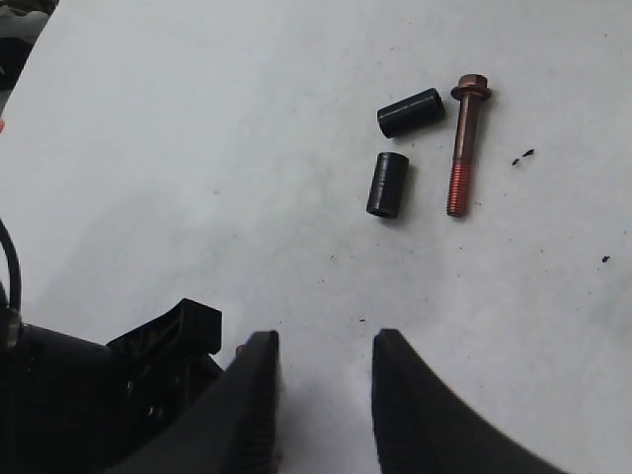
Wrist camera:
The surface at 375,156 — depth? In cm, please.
28.4 centimeters

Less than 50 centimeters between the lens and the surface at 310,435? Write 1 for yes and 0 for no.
1

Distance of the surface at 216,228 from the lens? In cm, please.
34.1 centimeters

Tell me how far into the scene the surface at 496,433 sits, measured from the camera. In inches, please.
2.8 inches

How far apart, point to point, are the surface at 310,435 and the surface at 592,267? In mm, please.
165 millimeters

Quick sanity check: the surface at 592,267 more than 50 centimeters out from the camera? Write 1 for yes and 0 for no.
0

